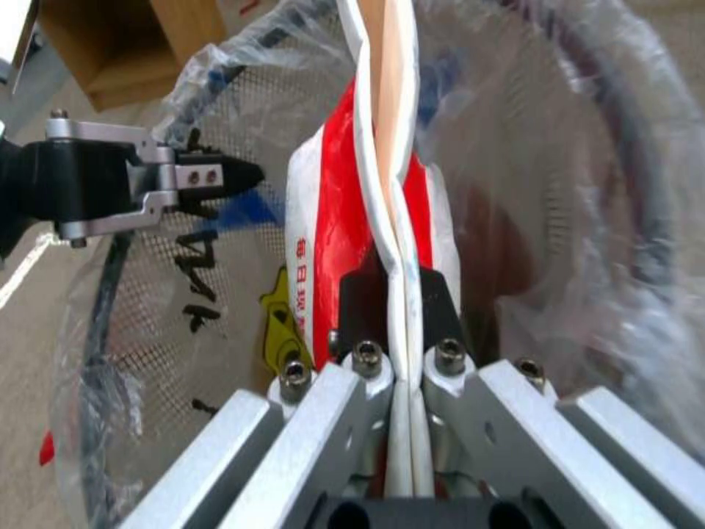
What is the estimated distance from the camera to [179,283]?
0.698ft

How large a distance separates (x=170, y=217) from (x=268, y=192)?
58 mm

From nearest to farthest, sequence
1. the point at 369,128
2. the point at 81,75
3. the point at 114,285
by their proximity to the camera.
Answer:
the point at 369,128 → the point at 114,285 → the point at 81,75

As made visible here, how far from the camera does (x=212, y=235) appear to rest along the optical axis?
22.2 cm

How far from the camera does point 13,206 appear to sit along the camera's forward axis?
154 mm

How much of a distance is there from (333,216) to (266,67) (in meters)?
0.11

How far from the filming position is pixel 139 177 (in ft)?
0.60

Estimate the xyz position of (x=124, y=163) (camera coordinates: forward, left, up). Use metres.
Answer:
(0.172, 0.111, 0.037)

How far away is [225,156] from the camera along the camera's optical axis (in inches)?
8.34

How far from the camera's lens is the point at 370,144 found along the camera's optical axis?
0.12 m

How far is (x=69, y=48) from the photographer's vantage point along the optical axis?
3.550 ft

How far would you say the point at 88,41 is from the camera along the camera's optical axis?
1133 mm

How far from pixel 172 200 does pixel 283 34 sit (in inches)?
3.64

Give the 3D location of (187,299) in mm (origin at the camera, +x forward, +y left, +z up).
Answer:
(217, 101, -15)

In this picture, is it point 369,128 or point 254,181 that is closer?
point 369,128

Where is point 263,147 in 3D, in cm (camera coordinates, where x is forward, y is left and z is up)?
(22.0, 5.6, 5.5)

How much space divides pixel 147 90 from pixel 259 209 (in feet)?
3.67

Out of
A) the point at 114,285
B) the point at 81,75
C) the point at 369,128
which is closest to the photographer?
the point at 369,128

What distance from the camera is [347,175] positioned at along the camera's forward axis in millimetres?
139

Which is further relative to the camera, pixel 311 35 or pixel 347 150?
pixel 311 35

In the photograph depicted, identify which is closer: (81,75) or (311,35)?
(311,35)

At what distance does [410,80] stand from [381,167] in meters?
0.03

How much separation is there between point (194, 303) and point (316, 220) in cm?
11.7
